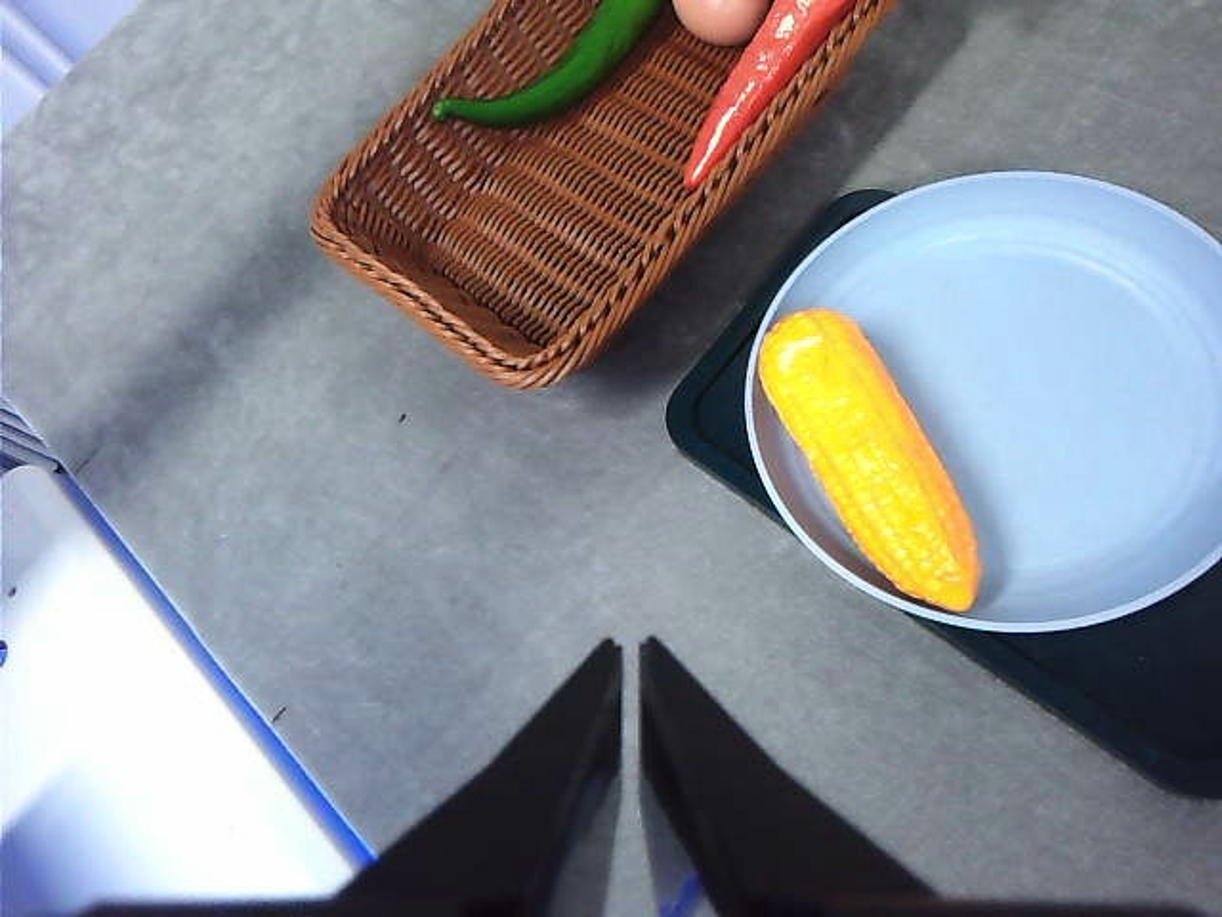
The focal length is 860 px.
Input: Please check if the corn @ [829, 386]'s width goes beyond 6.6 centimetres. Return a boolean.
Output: false
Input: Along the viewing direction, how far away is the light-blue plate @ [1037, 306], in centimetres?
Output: about 36.9 centimetres
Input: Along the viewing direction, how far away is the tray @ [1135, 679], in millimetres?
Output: about 311 millimetres
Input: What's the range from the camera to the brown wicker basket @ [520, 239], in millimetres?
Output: about 468 millimetres
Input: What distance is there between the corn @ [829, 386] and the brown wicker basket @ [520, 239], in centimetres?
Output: about 21.0 centimetres
